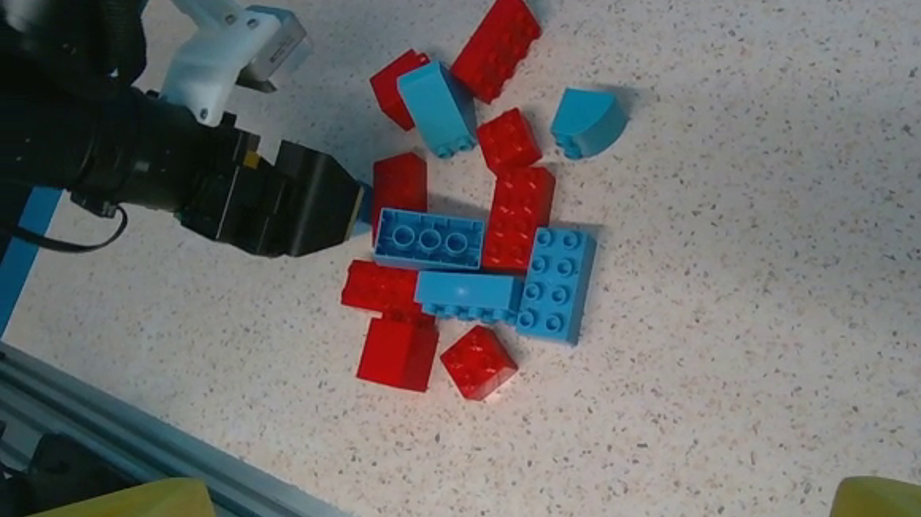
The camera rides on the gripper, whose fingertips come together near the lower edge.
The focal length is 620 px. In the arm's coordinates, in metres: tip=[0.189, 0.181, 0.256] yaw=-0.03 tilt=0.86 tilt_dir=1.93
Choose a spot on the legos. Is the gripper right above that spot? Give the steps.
Legos: at (477, 240)
Going straight down, the gripper lands at: (720, 489)
Gap right in the picture ≈ -0.122 m
Gap up in the picture ≈ 0.145 m
Picture right, in the arm's axes = (cos(yaw), sin(yaw)) = (cos(-0.03), sin(-0.03)) = (1.000, -0.030)
Picture up, in the arm's axes = (-sin(yaw), cos(yaw)) = (0.030, 1.000)
Move = gap right × picture right + gap up × picture up = -0.122 × (1.000, -0.030) + 0.145 × (0.030, 1.000) = (-0.118, 0.149) m
New position = tip + move = (0.189, 0.181) + (-0.118, 0.149) = (0.071, 0.330) m
Length of the move = √((-0.118)² + 0.149²) = 0.190 m
Lined up (within 0.02 m)? 0.190 ≥ 0.02, so no
